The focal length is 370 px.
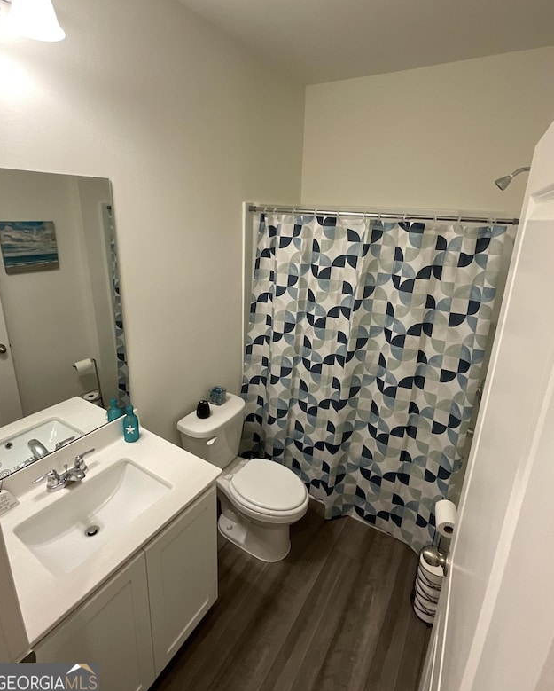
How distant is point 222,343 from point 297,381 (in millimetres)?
517

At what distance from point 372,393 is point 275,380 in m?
0.60

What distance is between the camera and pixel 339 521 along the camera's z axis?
7.56 ft

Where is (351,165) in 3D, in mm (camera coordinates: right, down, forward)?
(469, -1133, 2340)

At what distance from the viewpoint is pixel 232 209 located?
2.05m

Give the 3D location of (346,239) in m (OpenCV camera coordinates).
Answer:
(0.35, -0.55, 1.91)

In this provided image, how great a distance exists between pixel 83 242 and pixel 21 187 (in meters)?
0.26

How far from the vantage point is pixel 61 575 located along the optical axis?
118 cm

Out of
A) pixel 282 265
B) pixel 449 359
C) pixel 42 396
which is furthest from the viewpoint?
pixel 282 265

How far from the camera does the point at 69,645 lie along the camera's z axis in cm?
104

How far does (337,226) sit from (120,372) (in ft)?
4.18

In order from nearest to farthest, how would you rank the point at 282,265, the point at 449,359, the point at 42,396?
the point at 42,396, the point at 449,359, the point at 282,265

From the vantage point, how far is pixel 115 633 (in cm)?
119

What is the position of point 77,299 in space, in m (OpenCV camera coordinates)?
(-0.79, -0.18, 1.48)

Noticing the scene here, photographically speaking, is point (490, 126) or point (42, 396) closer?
point (42, 396)

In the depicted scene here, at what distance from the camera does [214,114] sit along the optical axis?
180 cm

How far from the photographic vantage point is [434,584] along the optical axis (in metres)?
1.67

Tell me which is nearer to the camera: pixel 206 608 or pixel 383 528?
pixel 206 608

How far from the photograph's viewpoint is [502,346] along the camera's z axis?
0.73 m

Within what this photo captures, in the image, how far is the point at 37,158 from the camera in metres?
1.24

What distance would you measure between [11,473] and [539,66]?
2822 millimetres

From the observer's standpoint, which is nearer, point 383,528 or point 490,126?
point 490,126

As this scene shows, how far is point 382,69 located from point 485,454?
221cm
